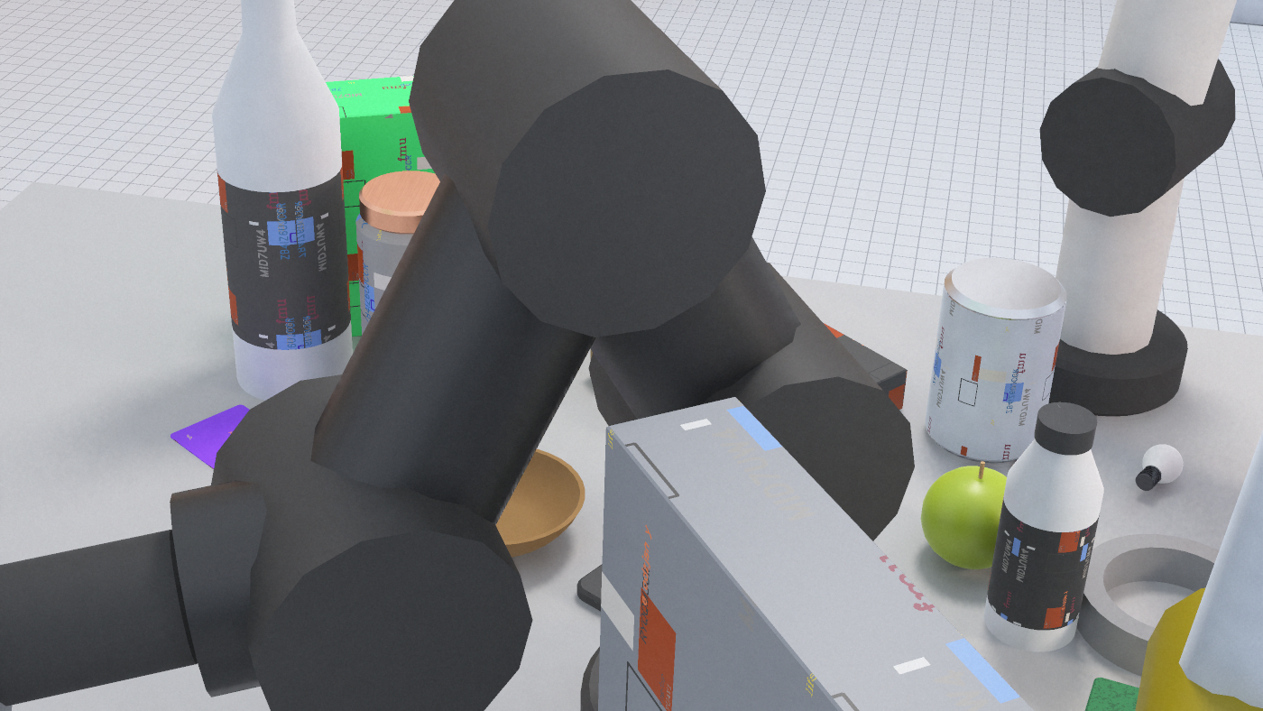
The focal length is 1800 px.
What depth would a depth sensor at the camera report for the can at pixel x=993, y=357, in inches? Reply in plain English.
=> The distance from the camera to the can at pixel x=993, y=357 is 42.6 in.
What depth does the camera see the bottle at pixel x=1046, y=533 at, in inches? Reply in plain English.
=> The photo places the bottle at pixel x=1046, y=533 at a depth of 36.7 in.
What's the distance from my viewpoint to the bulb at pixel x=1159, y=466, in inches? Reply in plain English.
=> Measured from the camera, the bulb at pixel x=1159, y=466 is 43.1 in away.
